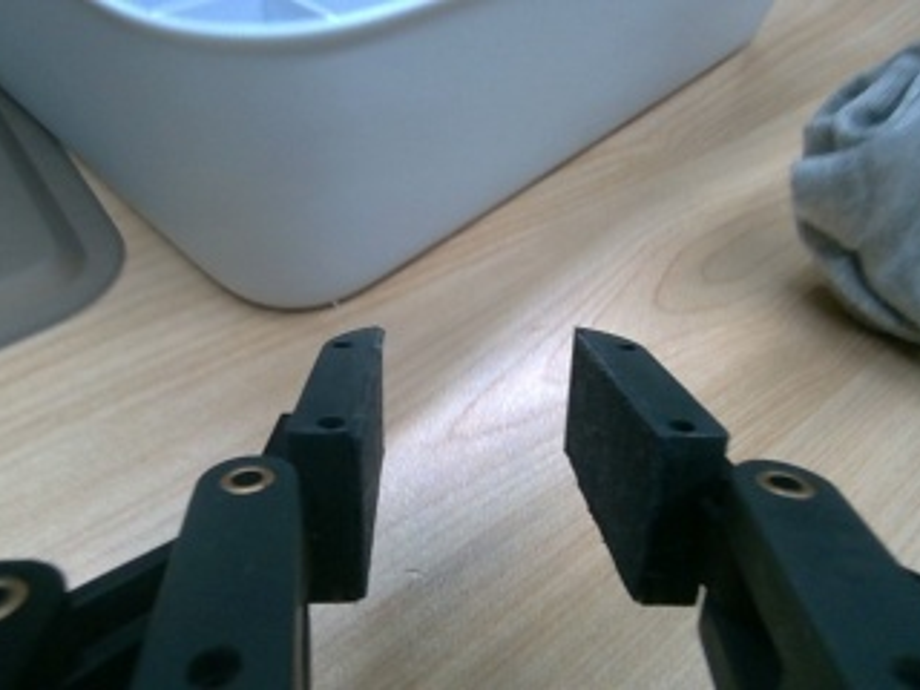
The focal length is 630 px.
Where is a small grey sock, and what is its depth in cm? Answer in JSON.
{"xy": [912, 136], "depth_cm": 13.8}
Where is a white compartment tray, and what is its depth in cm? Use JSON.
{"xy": [309, 130], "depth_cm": 12.6}
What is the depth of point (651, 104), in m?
0.250
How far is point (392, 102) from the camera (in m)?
0.135
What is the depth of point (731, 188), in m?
0.220
